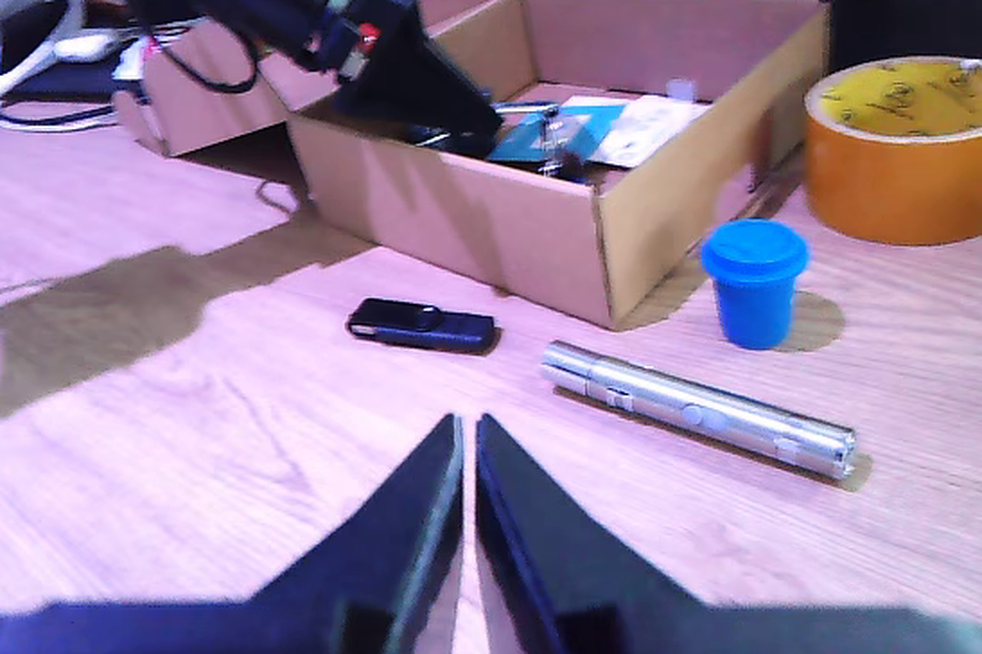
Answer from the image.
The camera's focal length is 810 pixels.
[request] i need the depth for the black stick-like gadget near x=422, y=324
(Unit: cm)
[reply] about 36.0 cm
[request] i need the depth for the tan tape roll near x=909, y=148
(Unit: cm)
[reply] about 32.7 cm
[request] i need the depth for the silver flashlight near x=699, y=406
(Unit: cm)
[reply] about 28.1 cm
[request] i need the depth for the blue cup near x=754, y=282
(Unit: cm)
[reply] about 29.4 cm
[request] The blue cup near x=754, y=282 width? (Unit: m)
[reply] about 0.032 m
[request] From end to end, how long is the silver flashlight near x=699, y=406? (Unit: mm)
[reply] about 112 mm
